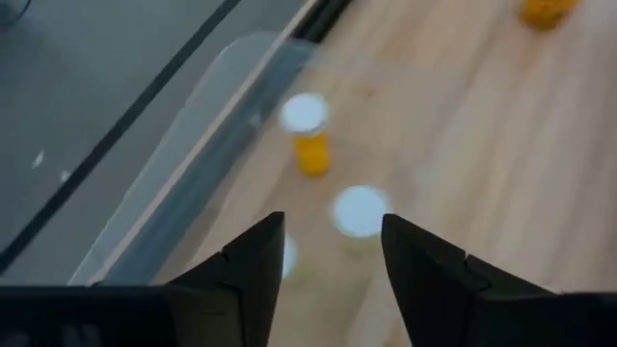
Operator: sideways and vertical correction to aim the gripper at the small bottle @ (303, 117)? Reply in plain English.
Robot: To point right at the small bottle @ (303, 117), I need to shift 15 mm left and 28 mm up.
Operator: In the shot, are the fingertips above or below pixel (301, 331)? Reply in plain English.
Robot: The fingertips appear above pixel (301, 331) in the shot.
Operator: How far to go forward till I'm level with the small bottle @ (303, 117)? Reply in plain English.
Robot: Depth-wise, along the approach, the small bottle @ (303, 117) lies in front of the fingers by 75 mm.
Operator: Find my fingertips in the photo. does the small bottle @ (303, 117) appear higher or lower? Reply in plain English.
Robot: The small bottle @ (303, 117) is higher in the photo.
